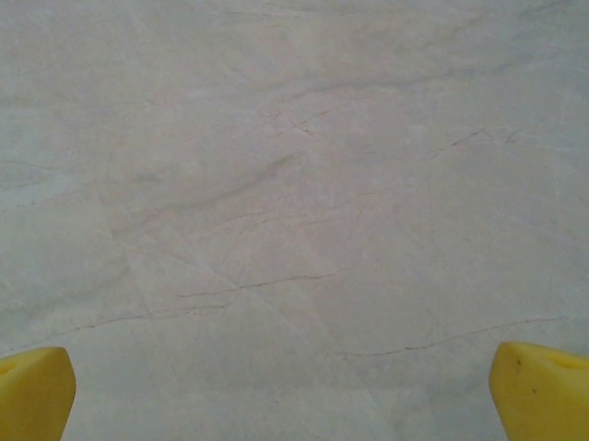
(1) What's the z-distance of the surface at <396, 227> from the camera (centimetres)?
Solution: 18.7 cm.
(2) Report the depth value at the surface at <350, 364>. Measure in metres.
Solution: 0.152 m.
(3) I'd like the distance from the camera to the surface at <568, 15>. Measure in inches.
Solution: 11.4 in.
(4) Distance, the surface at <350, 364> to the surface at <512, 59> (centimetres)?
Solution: 21.9 cm.
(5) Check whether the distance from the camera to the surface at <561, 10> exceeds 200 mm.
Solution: Yes.
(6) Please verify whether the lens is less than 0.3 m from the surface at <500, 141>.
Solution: Yes.
